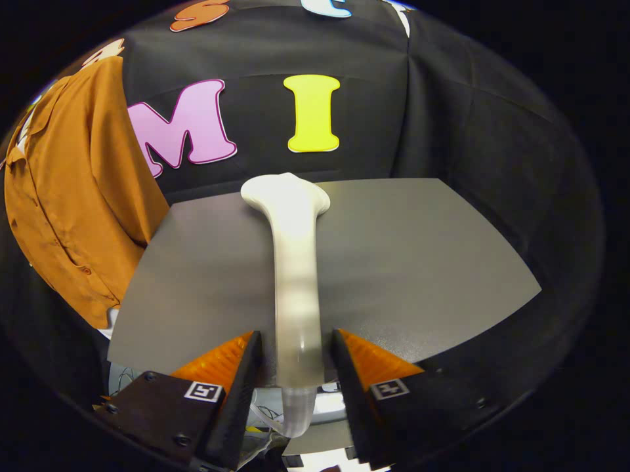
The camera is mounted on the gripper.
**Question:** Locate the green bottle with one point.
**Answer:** green bottle not found

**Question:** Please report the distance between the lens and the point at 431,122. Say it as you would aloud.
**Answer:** fifty-four centimetres

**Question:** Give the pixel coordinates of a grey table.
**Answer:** 429,262

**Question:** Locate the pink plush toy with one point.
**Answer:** not visible

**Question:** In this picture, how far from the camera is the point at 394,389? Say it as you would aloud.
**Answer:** six centimetres

